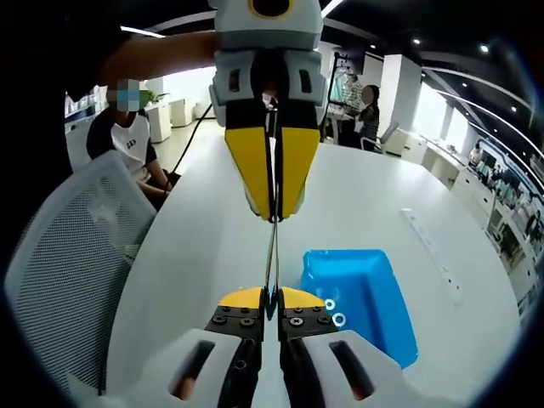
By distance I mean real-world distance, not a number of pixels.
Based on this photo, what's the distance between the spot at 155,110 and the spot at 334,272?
The distance separating the spot at 155,110 and the spot at 334,272 is roughly 136.4 inches.
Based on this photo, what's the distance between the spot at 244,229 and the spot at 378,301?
The distance separating the spot at 244,229 and the spot at 378,301 is roughly 9.5 inches.
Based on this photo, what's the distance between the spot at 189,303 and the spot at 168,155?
The distance separating the spot at 189,303 and the spot at 168,155 is roughly 102.7 inches.
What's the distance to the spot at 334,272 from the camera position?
The estimated depth of the spot at 334,272 from the camera is 9.1 inches.
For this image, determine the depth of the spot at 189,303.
The camera is separated from the spot at 189,303 by 7.3 inches.
